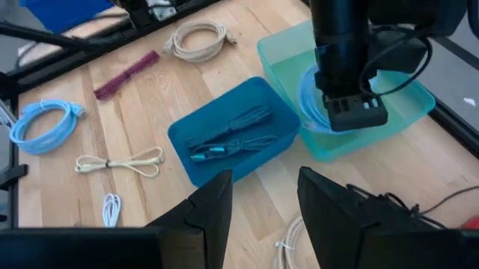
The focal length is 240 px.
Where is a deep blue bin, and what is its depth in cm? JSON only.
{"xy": [253, 93], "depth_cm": 44.1}
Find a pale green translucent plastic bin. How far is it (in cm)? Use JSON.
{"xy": [285, 48], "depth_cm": 49.6}
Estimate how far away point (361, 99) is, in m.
0.26
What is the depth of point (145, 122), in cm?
49.0
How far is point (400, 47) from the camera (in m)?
0.25
